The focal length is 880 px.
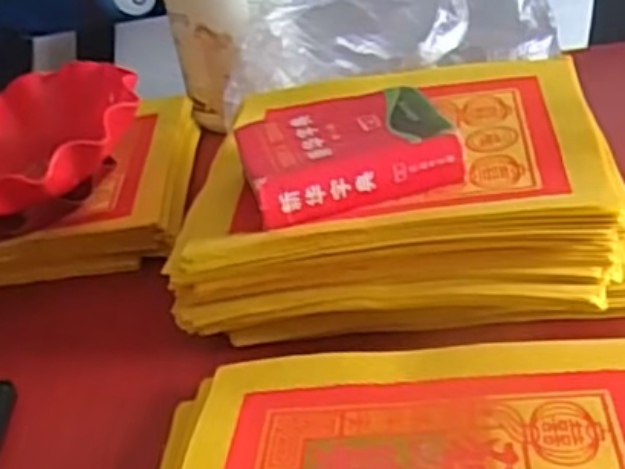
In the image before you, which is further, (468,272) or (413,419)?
(468,272)

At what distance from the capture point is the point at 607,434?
428 mm

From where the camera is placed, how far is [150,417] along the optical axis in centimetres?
54.3

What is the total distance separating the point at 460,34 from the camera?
28.44 inches

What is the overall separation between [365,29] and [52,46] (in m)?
1.228

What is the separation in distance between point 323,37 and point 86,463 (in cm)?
49.1

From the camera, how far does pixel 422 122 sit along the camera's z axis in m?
0.570

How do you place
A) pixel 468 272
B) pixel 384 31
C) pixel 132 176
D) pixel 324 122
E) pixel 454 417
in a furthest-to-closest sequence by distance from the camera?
pixel 384 31, pixel 132 176, pixel 324 122, pixel 468 272, pixel 454 417

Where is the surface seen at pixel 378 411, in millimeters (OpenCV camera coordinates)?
(35, 94, 471)

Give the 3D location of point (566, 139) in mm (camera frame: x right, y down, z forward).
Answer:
(167, -62, 583)

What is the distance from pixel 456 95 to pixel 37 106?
361 millimetres

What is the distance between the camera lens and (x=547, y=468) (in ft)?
1.353

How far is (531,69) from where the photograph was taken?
2.256 ft

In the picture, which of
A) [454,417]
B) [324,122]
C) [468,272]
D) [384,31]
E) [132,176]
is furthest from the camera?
[384,31]

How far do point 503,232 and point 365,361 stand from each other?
0.110 meters

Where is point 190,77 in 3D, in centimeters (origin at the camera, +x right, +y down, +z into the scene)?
(-12.4, -15.9, 89.0)

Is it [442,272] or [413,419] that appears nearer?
[413,419]

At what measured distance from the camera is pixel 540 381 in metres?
0.468

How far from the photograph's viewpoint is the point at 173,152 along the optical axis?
30.72 inches

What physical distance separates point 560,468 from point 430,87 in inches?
14.14

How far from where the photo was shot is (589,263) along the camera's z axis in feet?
1.669

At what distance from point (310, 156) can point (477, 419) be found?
0.645 feet

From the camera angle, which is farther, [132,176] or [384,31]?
[384,31]
